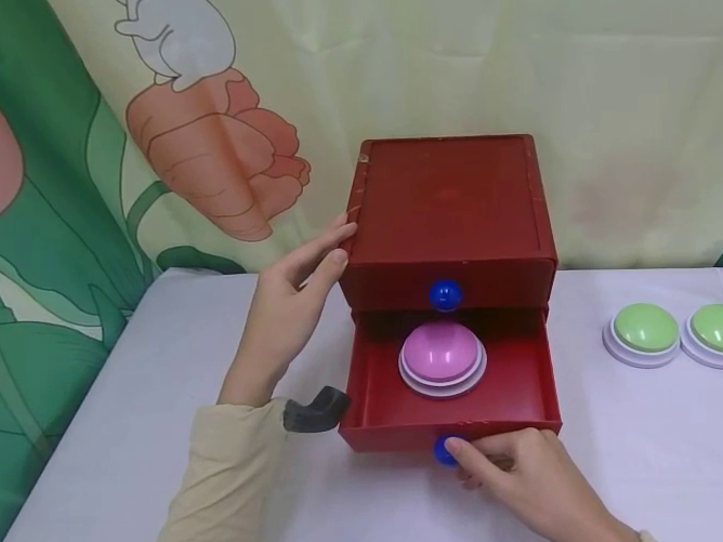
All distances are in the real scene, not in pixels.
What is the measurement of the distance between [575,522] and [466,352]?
0.190 meters

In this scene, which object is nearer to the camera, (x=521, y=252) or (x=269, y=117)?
(x=521, y=252)

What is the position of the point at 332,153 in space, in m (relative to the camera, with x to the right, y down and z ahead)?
(-0.032, -0.151, 0.611)

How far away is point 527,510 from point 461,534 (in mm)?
147

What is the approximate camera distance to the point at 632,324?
55.6cm

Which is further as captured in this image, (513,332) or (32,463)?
(32,463)

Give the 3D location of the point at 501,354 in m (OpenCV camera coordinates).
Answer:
(0.142, 0.094, 0.498)

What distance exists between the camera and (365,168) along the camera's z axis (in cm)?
52.8

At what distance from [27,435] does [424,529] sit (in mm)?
456

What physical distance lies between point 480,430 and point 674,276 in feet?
1.371

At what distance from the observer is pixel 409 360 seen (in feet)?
1.578

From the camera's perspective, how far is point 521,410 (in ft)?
1.547

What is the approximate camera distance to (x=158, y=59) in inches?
21.40

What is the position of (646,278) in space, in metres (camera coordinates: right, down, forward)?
(0.382, 0.010, 0.626)

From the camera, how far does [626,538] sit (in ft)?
1.028

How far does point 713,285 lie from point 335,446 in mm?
528

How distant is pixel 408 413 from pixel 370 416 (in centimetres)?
3.7

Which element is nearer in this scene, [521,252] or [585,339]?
[521,252]

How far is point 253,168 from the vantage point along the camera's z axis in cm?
68.2

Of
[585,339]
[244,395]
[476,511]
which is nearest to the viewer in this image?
[244,395]

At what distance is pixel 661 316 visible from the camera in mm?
551

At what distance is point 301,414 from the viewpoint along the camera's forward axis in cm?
40.3

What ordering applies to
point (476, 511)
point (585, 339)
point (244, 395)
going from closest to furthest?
point (244, 395) < point (476, 511) < point (585, 339)
